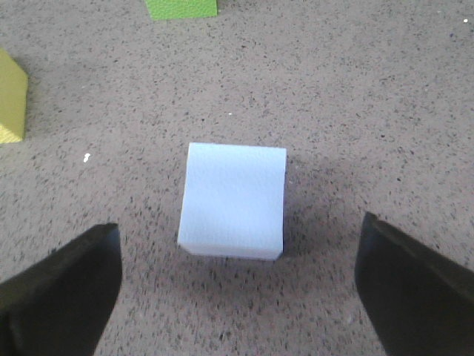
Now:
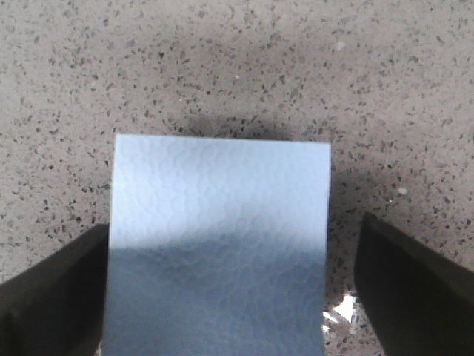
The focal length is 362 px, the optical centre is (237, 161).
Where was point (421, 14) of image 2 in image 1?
[348, 101]
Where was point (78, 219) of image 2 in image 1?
[150, 208]
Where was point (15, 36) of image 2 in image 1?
[122, 108]
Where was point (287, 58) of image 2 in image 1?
[273, 122]
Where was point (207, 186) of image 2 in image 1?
[230, 165]
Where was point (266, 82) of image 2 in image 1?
[261, 135]
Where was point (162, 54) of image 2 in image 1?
[203, 119]
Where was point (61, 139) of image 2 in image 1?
[143, 163]
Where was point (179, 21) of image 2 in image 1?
[213, 102]
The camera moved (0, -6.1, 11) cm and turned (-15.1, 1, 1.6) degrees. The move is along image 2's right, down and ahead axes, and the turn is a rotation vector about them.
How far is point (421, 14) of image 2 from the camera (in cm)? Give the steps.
Match in image 1: (348, 101)
Lens distortion: small
With the camera's turn undone = (348, 101) rotated by (15.1, -1, -1.6) degrees = (347, -7)
Parallax in x = 347 − 421 = -74 px
Pixels from centre = 347 − 237 = 110 px
Depth = (focal length × move right − pixels from centre × move ahead) / parallax = (362 × 0 − 110 × 11) / (-74) = (0 − 1210) / (-74) = -1210 / (-74) = 16.4 cm
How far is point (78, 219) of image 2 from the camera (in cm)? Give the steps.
Match in image 1: (150, 208)
Lens distortion: small
With the camera's turn undone = (150, 208) rotated by (15.1, -1, -1.6) degrees = (143, 115)
Parallax in y = 115 − 219 = -104 px
Pixels from centre = 115 − 161 = -46 px
Depth = (focal length × move down − pixels from centre × move ahead) / parallax = (362 × (-6.1) − (-46) × 11) / (-104) = (-2208.2 − (-506)) / (-104) = -1702.2 / (-104) = 16.4 cm
